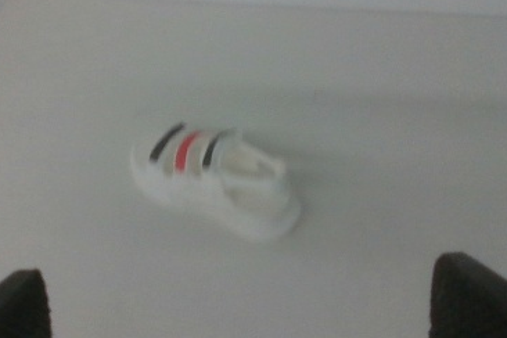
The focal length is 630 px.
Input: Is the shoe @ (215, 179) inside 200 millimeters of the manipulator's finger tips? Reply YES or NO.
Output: NO.
